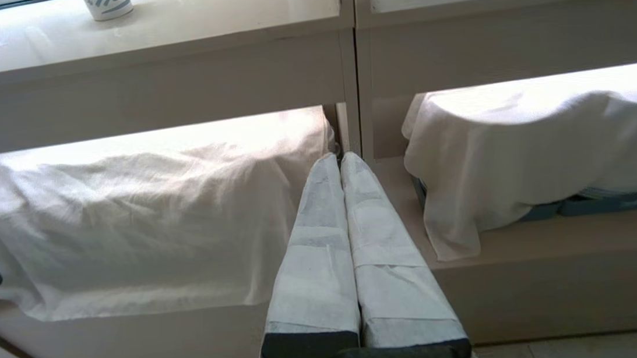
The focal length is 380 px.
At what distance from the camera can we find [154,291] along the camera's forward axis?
29.88 inches

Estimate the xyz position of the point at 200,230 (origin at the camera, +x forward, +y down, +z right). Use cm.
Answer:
(72.5, 10.0, -22.8)

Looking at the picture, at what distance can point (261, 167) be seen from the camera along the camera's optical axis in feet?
2.261

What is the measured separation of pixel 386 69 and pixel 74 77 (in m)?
0.354

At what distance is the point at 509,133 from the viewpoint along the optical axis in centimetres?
65.1

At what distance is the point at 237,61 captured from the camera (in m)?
0.419

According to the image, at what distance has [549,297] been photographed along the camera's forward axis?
83.2cm

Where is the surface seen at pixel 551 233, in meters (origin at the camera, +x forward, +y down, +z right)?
(0.759, 0.109, 0.463)

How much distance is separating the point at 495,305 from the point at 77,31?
0.925m

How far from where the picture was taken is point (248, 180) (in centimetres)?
69.4

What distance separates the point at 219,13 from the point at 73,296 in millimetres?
685

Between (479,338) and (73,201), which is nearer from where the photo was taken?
(73,201)

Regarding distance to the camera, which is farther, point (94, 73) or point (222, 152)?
point (222, 152)

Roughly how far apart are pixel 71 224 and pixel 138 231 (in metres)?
0.143

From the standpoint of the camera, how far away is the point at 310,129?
2.398ft

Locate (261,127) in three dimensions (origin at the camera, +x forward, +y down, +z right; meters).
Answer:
(0.758, -0.103, -0.114)

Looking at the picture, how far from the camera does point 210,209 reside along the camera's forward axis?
711 mm

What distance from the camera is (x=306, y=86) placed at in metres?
0.450

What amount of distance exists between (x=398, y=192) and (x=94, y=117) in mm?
637

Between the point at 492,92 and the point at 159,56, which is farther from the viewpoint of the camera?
the point at 492,92

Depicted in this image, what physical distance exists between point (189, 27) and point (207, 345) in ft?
2.472

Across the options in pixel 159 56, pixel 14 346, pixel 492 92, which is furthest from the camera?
pixel 14 346

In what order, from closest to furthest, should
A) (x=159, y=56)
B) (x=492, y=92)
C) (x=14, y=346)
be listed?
(x=159, y=56)
(x=492, y=92)
(x=14, y=346)
